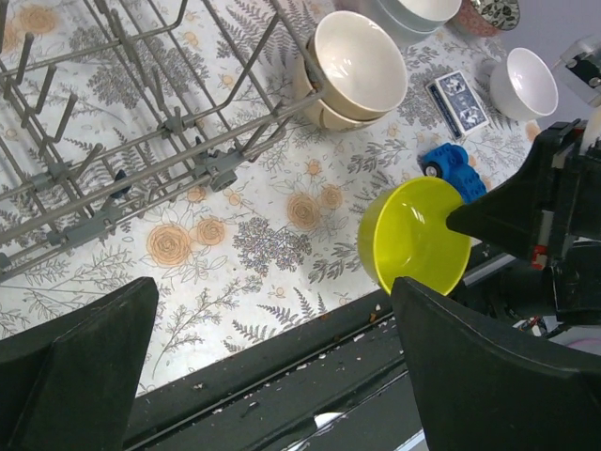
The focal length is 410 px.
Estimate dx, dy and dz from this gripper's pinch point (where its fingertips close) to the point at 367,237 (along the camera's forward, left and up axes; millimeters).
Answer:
(198, -66, 10)

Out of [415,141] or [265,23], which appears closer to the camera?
[265,23]

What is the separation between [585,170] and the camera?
11.00 inches

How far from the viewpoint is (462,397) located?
0.312 feet

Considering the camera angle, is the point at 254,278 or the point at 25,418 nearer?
the point at 25,418

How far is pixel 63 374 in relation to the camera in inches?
3.20

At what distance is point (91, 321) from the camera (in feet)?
0.310

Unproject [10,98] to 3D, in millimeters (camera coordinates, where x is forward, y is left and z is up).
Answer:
(330, 246, 108)

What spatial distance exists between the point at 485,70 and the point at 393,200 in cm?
41.4

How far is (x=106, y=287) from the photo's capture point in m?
0.330

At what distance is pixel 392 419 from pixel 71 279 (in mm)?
338

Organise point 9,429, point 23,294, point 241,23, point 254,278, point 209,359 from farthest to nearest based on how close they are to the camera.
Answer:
point 241,23 → point 254,278 → point 209,359 → point 23,294 → point 9,429

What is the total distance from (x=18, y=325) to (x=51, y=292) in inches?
1.27

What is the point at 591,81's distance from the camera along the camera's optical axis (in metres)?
0.264

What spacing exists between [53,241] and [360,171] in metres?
0.336

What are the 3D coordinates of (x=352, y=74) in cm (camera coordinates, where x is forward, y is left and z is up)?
(46.5, -5.9, 17.2)

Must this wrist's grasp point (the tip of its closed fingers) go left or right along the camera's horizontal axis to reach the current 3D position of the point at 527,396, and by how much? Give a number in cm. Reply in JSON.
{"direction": "right", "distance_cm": 4.8}

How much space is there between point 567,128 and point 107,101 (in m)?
0.383

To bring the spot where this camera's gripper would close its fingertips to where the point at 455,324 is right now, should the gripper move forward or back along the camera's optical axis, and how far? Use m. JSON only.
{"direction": "back", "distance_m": 0.050}

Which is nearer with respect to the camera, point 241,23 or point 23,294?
point 23,294

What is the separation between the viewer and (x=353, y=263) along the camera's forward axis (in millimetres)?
449

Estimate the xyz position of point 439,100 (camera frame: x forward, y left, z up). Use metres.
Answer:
(0.573, -0.193, 0.175)

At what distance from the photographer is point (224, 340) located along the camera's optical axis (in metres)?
0.364

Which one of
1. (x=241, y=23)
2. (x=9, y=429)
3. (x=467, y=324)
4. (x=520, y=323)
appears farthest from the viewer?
(x=520, y=323)

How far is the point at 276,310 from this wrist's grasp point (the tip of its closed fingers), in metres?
0.254

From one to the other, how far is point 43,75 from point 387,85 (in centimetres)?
33.9

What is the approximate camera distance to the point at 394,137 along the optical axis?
527 mm
